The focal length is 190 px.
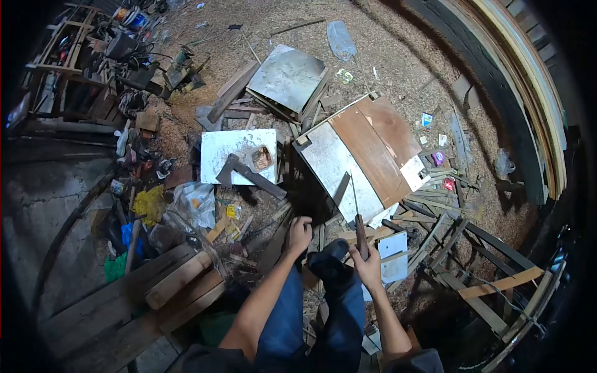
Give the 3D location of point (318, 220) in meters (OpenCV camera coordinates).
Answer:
(0.140, 0.193, 1.079)

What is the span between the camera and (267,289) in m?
0.354

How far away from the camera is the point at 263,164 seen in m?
0.745

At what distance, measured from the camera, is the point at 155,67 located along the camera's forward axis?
68.1 cm

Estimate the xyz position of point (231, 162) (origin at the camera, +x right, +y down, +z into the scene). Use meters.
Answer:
(-0.249, -0.097, 0.736)

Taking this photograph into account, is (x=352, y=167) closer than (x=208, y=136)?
Yes

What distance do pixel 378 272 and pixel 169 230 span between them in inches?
47.42

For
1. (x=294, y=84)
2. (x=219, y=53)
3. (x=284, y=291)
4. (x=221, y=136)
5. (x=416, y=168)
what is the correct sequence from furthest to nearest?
(x=219, y=53), (x=294, y=84), (x=221, y=136), (x=416, y=168), (x=284, y=291)

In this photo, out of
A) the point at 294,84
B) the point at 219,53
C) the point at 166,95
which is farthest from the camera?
the point at 219,53

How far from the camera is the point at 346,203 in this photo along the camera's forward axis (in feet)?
2.206

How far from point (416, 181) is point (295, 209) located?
0.706 meters

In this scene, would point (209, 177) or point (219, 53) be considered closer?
point (209, 177)

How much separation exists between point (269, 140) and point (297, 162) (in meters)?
0.339

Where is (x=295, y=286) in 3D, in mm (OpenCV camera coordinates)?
(6, 305, 533)

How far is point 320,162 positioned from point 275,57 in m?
0.634

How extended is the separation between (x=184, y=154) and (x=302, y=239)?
1.071 metres

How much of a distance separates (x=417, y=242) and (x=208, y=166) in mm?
1231

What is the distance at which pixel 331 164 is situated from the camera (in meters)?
0.676

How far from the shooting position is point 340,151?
26.26 inches

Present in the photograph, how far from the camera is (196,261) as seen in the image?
106.6 cm

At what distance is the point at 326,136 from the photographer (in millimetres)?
672

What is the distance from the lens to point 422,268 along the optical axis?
0.965 meters

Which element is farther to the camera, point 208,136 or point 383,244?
point 383,244
